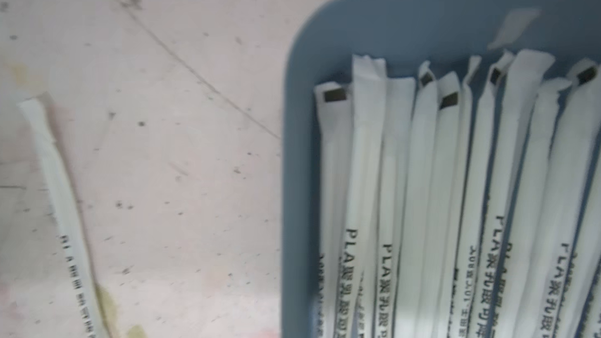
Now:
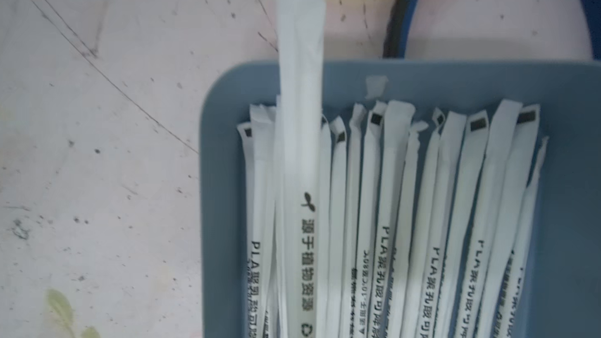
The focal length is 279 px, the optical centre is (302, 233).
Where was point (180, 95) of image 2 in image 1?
[240, 53]
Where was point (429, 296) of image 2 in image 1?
[551, 304]
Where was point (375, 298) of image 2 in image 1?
[481, 305]
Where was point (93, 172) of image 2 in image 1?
[137, 149]
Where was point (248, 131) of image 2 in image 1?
[330, 94]
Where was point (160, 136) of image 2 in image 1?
[214, 104]
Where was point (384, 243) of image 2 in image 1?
[497, 237]
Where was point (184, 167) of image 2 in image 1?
[243, 142]
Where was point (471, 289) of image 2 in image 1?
out of view
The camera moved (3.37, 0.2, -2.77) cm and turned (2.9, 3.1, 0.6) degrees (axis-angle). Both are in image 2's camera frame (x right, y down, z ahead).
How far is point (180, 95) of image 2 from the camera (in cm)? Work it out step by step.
In image 1: (240, 53)
Lens distortion: small, but non-square pixels can throw off triangulation
Depth ≈ 16.5 cm
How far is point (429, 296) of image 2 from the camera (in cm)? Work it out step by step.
In image 1: (551, 304)
Lens distortion: small
With the camera's turn undone = (551, 304) rotated by (-2.9, -3.1, -0.6) degrees = (529, 313)
Disparity in x = 529 − 429 = 100 px
Pixels from centre = 529 − 302 = 227 px
Depth = (focal length × move right − pixels from centre × move ahead) / disparity = (279 × 3.37 − 227 × (-2.77)) / 100 = (940.23 − (-628.79)) / 100 = 1569.02 / 100 = 15.7 cm
